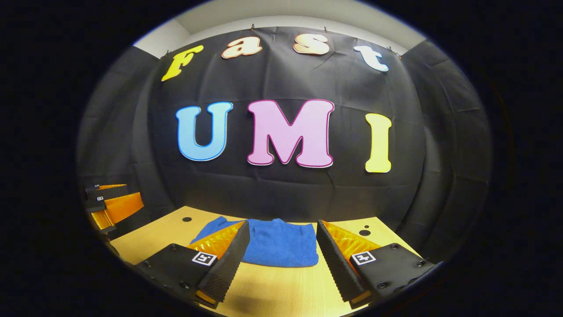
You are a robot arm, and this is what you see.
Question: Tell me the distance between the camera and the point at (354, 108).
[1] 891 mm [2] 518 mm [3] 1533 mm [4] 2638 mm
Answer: [2] 518 mm

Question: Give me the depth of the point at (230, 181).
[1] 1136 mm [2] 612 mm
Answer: [2] 612 mm

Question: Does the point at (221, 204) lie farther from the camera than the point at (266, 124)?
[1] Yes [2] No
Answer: [1] Yes

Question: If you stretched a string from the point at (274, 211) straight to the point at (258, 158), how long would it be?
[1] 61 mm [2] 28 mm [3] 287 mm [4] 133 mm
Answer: [3] 287 mm

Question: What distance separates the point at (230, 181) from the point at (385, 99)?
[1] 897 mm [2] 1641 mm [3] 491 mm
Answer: [1] 897 mm

